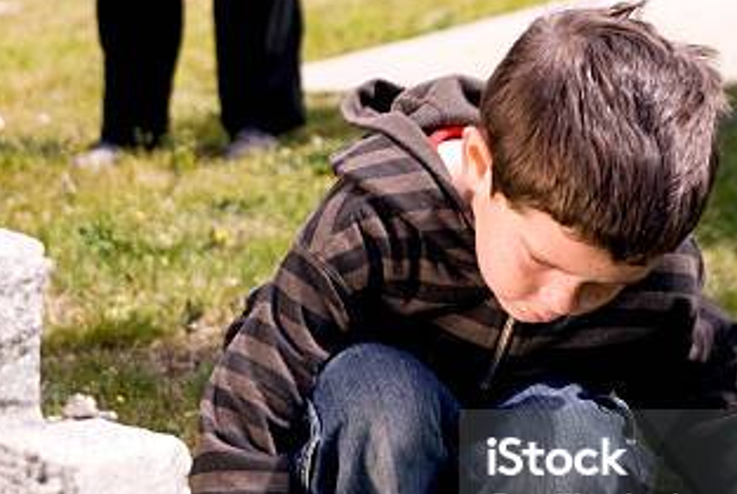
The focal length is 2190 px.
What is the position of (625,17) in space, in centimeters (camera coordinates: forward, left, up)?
(259, -30, 27)

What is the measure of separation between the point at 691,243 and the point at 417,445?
470mm

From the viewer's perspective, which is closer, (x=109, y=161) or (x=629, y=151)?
(x=629, y=151)

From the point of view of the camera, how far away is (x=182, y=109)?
7.00 metres

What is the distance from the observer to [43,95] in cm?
747

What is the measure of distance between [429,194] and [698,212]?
361 millimetres

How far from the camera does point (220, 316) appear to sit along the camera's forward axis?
4403 millimetres

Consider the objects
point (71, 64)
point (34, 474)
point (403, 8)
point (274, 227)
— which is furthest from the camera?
point (403, 8)

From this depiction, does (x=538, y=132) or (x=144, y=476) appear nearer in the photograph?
(x=144, y=476)

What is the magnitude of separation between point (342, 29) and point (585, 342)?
21.9 feet

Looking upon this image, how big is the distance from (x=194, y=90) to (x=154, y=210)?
2337 millimetres

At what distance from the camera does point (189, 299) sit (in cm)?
442

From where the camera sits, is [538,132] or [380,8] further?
[380,8]

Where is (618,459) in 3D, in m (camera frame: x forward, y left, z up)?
(2.72, -0.31, -0.26)

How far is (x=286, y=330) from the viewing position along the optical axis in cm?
260

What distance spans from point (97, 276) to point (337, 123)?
1992mm

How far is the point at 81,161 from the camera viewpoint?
230 inches

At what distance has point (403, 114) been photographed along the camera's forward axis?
277 cm

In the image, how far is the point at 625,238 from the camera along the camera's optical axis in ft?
7.67

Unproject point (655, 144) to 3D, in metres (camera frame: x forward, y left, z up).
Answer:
(2.35, -0.31, 0.11)

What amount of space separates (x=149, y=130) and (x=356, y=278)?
3.59 meters

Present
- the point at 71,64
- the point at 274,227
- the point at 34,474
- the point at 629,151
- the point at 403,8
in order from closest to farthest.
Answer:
1. the point at 34,474
2. the point at 629,151
3. the point at 274,227
4. the point at 71,64
5. the point at 403,8

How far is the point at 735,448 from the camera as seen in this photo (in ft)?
8.94
